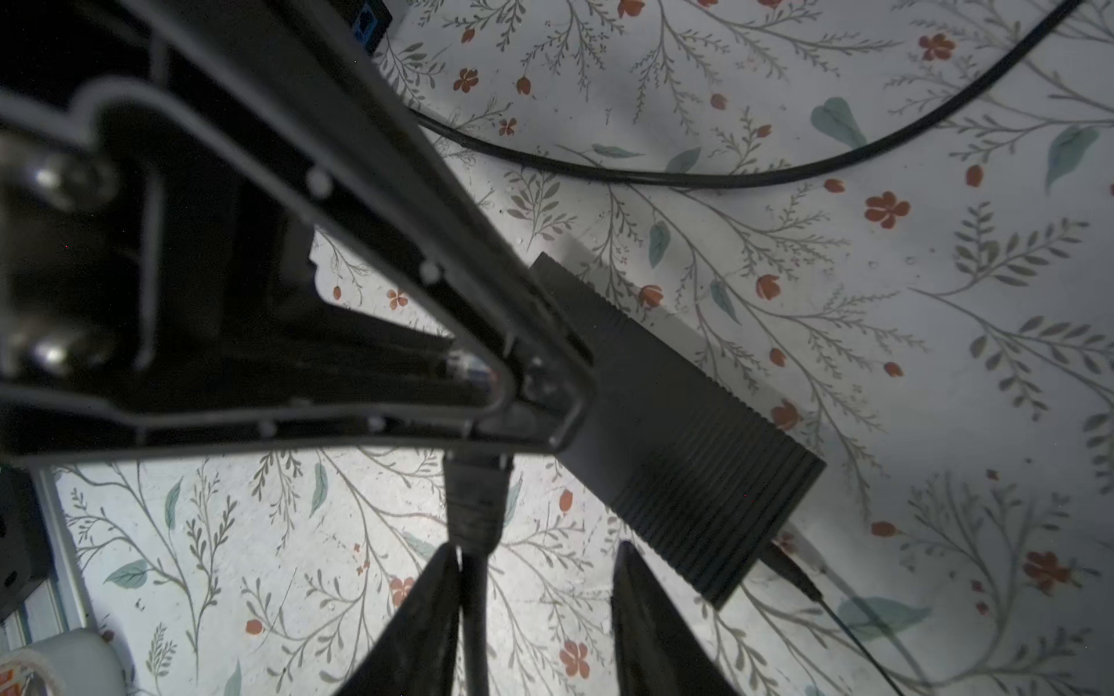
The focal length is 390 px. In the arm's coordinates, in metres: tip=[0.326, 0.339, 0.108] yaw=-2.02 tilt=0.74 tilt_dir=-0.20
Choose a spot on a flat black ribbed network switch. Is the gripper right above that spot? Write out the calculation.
Flat black ribbed network switch: pixel (681, 434)
Spot straight below the gripper: (577, 503)
Offset right in the picture ≈ 0.046 m
Offset up in the picture ≈ 0.029 m
Picture right, in the arm's axes = (cos(yaw), sin(yaw)) = (cos(-2.02), sin(-2.02)) = (-0.434, -0.901)
Picture up, in the arm's axes = (-sin(yaw), cos(yaw)) = (0.901, -0.434)
Move = offset right · picture right + offset up · picture up = 0.046 · (-0.434, -0.901) + 0.029 · (0.901, -0.434) = (0.006, -0.054) m
Goal = tip + move = (0.326, 0.339) + (0.006, -0.054) = (0.332, 0.285) m
Distance to move = √(0.006² + (-0.054)²) = 0.054 m
Lined up (within 0.02 m)? 0.054 ≥ 0.02, so no
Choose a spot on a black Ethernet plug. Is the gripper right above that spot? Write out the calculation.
Black Ethernet plug: pixel (478, 500)
Spot straight below the gripper: (577, 503)
Offset right in the picture ≈ -0.006 m
Offset up in the picture ≈ 0.016 m
Picture right, in the arm's axes = (cos(yaw), sin(yaw)) = (cos(-2.02), sin(-2.02)) = (-0.434, -0.901)
Picture up, in the arm's axes = (-sin(yaw), cos(yaw)) = (0.901, -0.434)
Move = offset right · picture right + offset up · picture up = -0.006 · (-0.434, -0.901) + 0.016 · (0.901, -0.434) = (0.017, -0.002) m
Goal = tip + move = (0.326, 0.339) + (0.017, -0.002) = (0.343, 0.337) m
Distance to move = √(0.017² + (-0.002)²) = 0.017 m
Lined up (within 0.02 m)? 0.017 < 0.02, so yes
